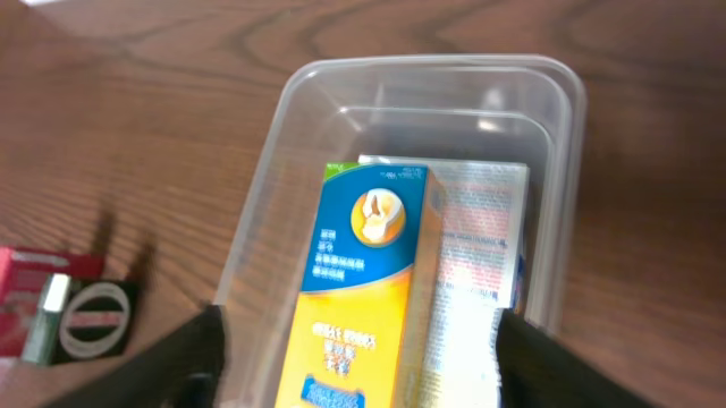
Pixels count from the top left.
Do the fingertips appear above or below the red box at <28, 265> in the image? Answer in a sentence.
In the image, the fingertips are below the red box at <28, 265>.
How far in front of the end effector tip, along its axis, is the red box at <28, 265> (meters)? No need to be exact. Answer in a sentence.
Looking down the gripper's axis, the fingertips are behind the red box at <28, 265> by 0.17 meters.
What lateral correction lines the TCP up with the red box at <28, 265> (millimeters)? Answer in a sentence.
The lateral move that lines the hand up with the red box at <28, 265> is 268 millimeters left.
